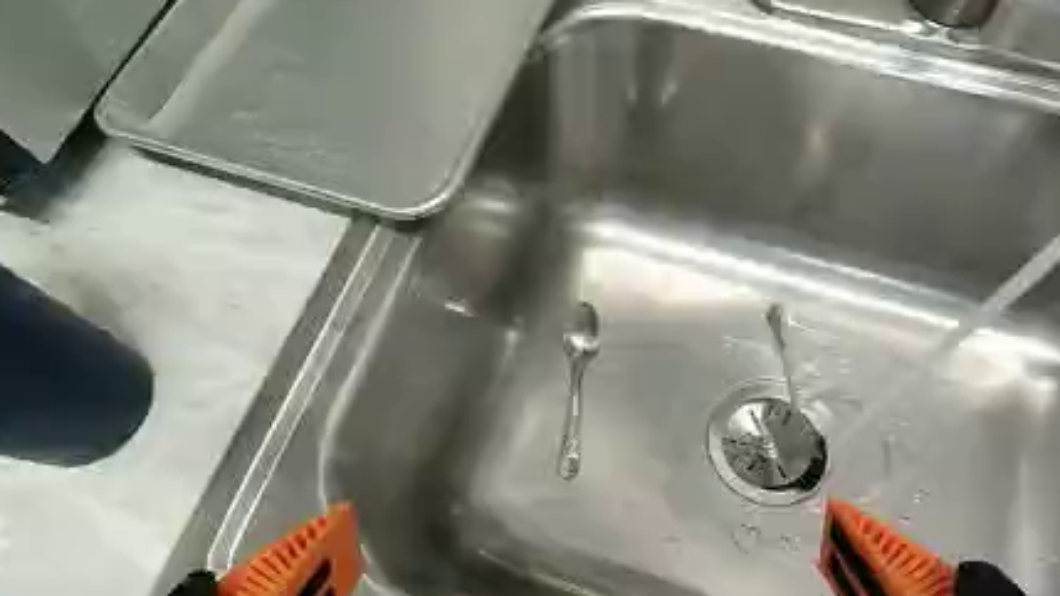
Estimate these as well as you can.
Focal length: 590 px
Q: What is the camera-relative position of the drain, in centimetres, with the axes x forward, y right, z down?
A: (52.7, 15.9, 5.7)
